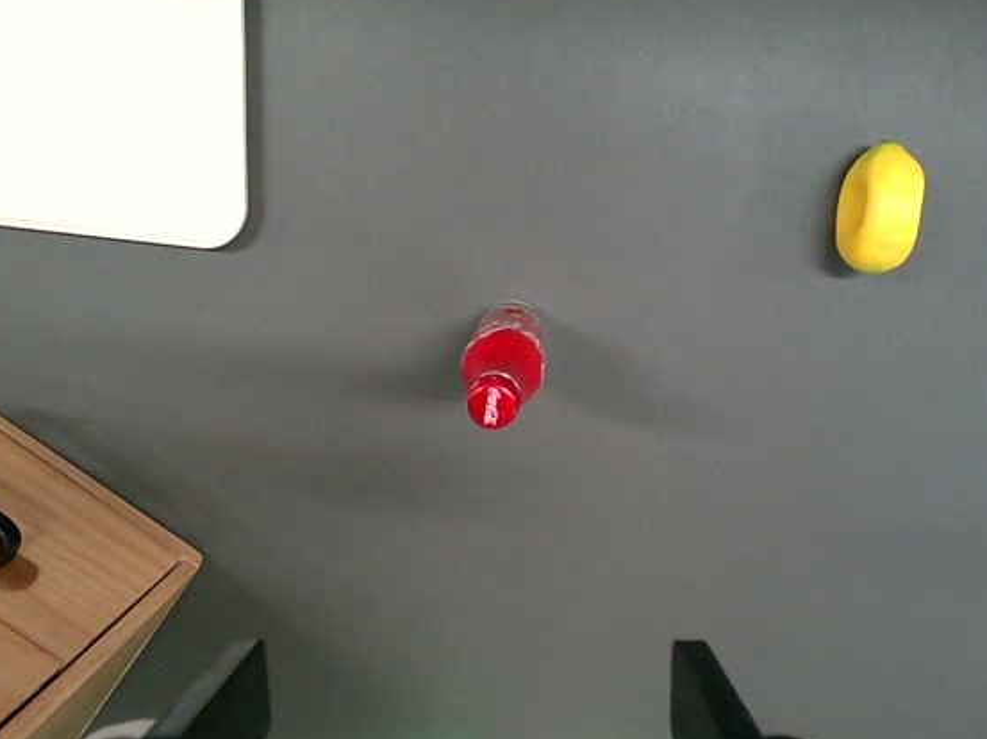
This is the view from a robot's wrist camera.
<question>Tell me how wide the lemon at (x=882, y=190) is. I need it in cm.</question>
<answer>Approx. 5.1 centimetres</answer>
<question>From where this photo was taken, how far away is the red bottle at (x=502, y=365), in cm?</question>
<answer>Approx. 39.1 centimetres</answer>
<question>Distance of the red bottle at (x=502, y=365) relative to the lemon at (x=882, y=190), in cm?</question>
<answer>Approx. 28.3 centimetres</answer>
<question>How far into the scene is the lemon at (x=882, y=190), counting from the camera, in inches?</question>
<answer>Approx. 17.7 inches</answer>
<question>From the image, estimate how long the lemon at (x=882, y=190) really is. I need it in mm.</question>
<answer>Approx. 86 millimetres</answer>
